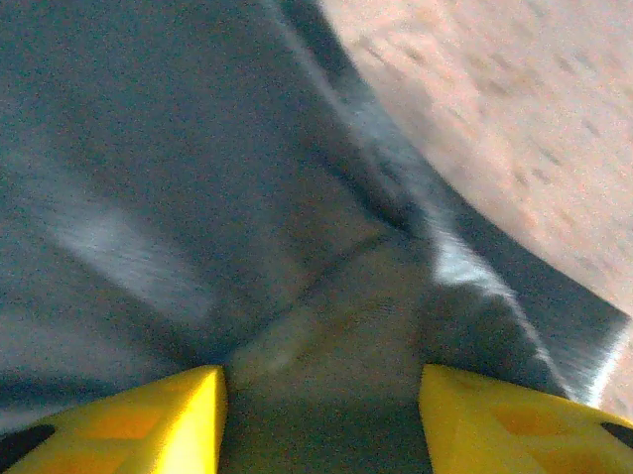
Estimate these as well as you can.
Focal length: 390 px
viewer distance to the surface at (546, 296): 3.5 inches
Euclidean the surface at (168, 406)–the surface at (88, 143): 2.4 inches
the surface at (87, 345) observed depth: 3.9 inches
